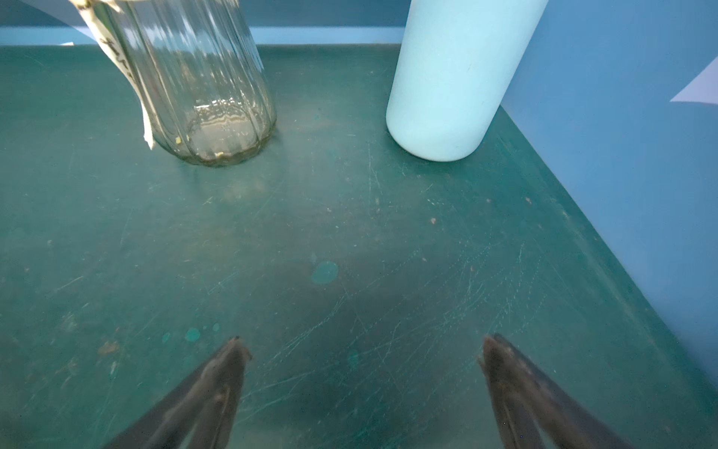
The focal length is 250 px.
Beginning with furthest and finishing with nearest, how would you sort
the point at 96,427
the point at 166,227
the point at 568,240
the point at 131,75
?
the point at 568,240, the point at 166,227, the point at 131,75, the point at 96,427

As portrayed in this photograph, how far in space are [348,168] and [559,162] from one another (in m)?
0.228

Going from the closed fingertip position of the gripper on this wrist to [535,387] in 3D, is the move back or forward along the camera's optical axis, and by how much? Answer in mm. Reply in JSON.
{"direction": "back", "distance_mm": 24}

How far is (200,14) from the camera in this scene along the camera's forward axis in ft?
0.509

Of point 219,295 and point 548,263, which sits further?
point 548,263

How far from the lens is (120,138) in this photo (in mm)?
240

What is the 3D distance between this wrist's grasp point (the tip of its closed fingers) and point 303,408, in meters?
0.079

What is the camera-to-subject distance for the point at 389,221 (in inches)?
8.44

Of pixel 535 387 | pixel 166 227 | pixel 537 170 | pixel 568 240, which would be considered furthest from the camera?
pixel 537 170

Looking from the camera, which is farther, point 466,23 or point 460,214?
point 460,214

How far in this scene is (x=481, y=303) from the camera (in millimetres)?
183

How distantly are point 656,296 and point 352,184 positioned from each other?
0.837 feet

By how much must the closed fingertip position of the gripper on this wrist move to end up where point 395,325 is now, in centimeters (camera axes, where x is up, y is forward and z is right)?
(-2.0, 7.5, 2.0)

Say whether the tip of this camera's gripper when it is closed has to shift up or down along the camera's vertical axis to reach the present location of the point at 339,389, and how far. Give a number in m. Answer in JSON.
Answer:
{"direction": "down", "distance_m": 0.046}

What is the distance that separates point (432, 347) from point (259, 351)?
0.361 feet

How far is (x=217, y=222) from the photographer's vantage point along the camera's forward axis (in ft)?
0.657

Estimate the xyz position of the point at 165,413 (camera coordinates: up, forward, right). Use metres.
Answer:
(-0.045, 0.060, -0.047)

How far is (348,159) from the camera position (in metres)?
0.250

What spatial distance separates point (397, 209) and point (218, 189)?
15.7 cm

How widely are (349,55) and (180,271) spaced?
1.091 feet

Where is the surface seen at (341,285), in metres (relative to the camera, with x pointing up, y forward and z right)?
(-0.049, 0.181, -0.012)

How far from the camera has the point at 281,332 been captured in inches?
6.35

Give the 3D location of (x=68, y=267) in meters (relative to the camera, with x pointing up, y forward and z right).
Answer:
(-0.036, 0.172, -0.199)

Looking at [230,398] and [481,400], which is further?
[481,400]

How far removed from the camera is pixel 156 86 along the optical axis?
166mm

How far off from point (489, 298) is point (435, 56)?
172 mm

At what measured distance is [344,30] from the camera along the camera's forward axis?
365 millimetres
